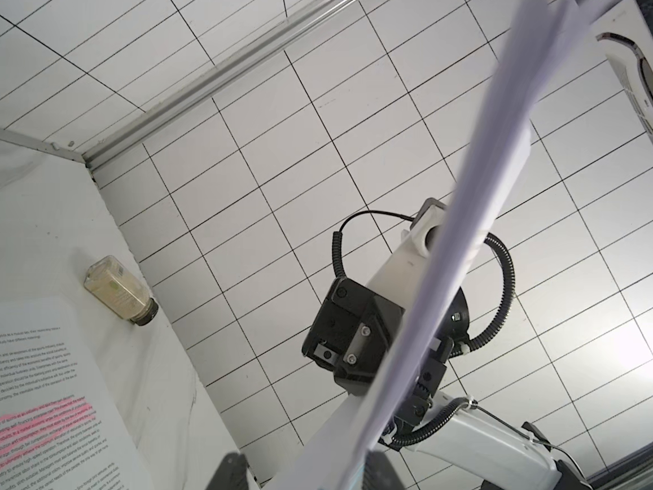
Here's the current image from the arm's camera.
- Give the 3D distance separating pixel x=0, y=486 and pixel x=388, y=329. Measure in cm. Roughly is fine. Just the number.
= 33
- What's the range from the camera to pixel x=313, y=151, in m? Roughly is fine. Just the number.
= 0.72
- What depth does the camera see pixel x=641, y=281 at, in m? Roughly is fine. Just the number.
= 0.72
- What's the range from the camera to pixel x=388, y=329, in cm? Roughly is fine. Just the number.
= 24
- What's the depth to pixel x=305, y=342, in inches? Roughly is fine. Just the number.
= 11
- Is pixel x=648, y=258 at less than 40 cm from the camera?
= no
